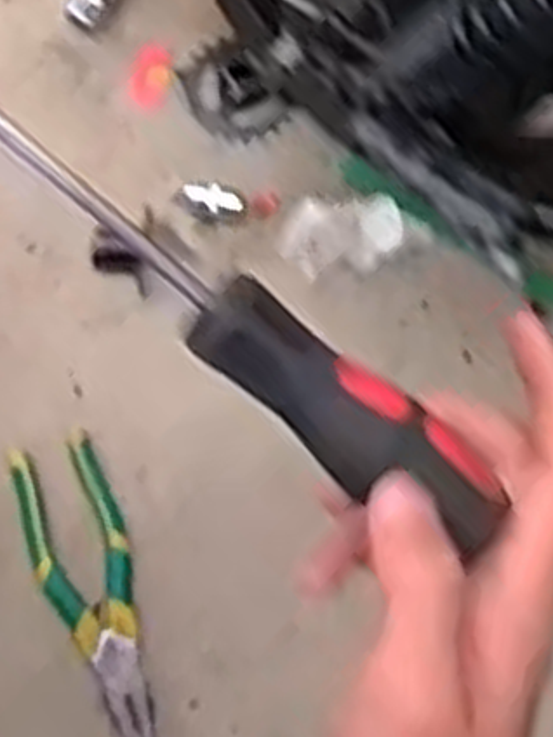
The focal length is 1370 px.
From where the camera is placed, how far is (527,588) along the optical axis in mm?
388

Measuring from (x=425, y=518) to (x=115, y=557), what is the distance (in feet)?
1.821

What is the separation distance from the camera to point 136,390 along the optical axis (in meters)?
0.936

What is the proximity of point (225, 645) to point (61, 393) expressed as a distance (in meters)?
0.193

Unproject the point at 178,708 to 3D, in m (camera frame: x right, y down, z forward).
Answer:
(-0.062, 0.208, 0.886)

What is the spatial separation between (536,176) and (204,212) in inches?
9.62

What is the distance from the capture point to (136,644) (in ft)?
2.913

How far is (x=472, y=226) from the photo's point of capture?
708 mm

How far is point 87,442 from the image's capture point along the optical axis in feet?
2.998

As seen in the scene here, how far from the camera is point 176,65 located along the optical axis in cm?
99.7

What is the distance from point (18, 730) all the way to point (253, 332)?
1.843ft

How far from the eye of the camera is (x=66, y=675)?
0.877 m

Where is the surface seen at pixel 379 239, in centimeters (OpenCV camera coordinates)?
(7.2, -9.1, 95.7)

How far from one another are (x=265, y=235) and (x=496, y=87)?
24.4cm

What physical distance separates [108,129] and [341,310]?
0.220 meters

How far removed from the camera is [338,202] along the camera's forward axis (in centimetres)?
95.9

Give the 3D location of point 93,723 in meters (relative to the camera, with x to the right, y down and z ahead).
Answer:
(-0.113, 0.214, 0.868)

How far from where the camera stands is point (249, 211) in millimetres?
963
